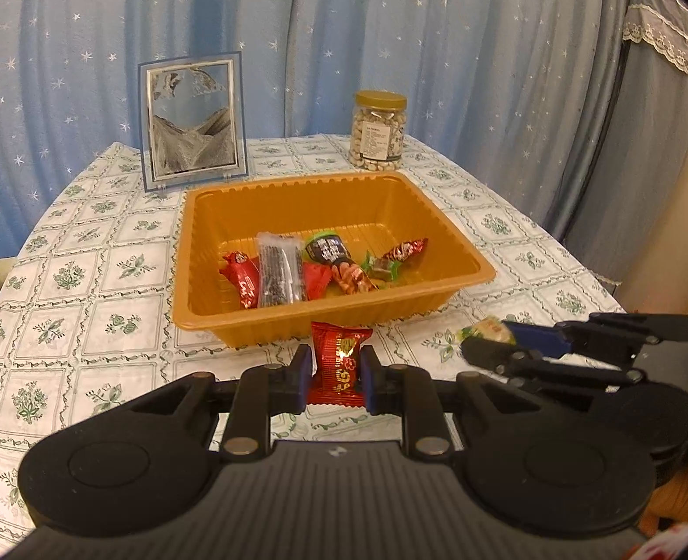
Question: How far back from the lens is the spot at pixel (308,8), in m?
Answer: The distance between the lens and the spot at pixel (308,8) is 0.537 m.

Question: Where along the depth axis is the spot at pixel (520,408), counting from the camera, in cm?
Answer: The spot at pixel (520,408) lies at roughly 7.6 cm from the camera.

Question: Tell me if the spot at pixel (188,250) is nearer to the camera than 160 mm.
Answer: no

